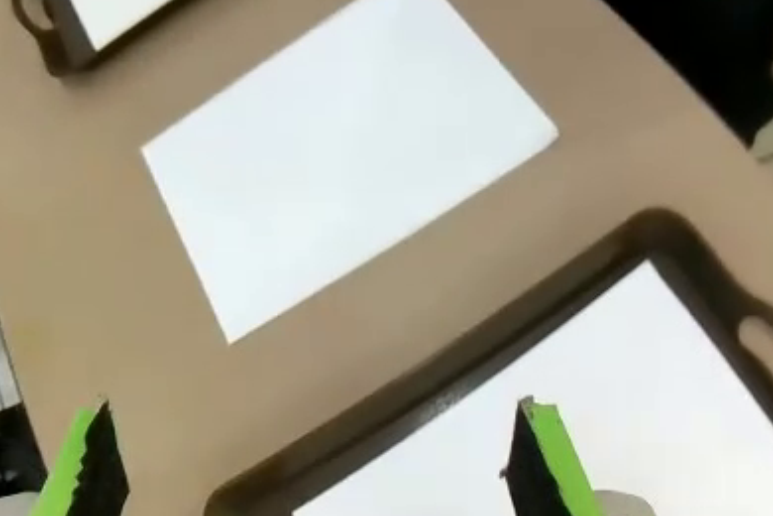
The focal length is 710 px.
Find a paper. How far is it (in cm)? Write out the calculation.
Pixel: (385, 118)
Opposite edges: (185, 247), (486, 50)
Size in pixels = √((486 − 185)² + (247 − 50)²) = 360 px
True size ≈ 29.6 cm
Depth = focal length × true size ÷ size in pixels = 710 × 29.6 ÷ 360 = 58.4 cm
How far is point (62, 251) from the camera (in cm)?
62.7
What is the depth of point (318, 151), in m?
0.578
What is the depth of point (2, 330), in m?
0.619
